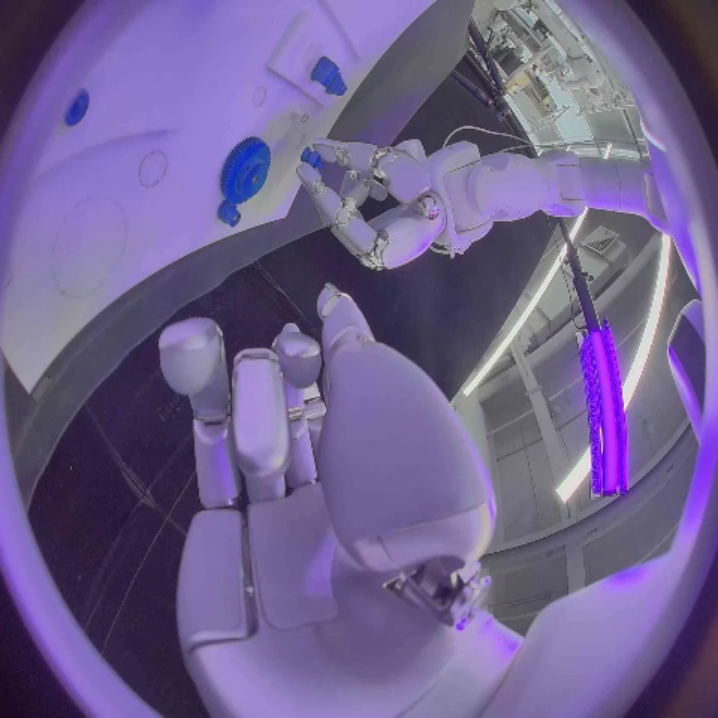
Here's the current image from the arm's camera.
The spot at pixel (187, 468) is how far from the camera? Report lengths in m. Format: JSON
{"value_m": 0.500}
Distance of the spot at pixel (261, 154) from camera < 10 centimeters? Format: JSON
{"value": false}
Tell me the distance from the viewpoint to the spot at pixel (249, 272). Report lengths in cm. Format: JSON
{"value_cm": 84.0}
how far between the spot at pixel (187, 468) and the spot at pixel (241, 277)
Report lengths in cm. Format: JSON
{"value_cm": 66.9}
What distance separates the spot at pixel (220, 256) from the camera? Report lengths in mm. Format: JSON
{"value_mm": 234}
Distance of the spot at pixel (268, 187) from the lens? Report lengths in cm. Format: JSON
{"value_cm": 22.4}
